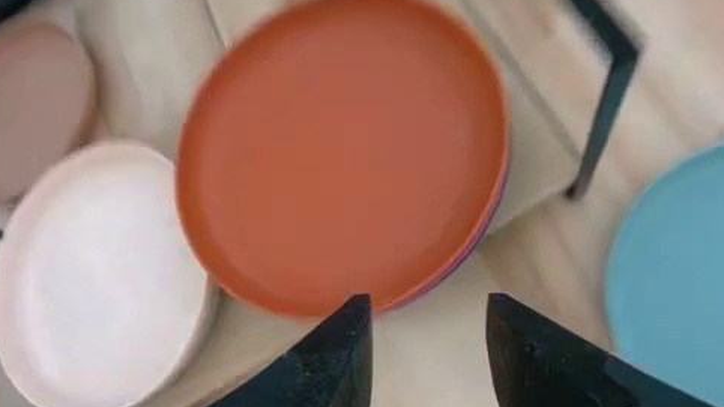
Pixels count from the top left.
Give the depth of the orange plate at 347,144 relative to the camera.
Close to 298 mm.
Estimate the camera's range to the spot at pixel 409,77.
It's about 290 mm away.
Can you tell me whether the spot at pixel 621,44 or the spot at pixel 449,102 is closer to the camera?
The spot at pixel 621,44 sits closer.
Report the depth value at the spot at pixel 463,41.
Around 266 mm.
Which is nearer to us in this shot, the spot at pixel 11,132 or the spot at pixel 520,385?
The spot at pixel 520,385 is in front.
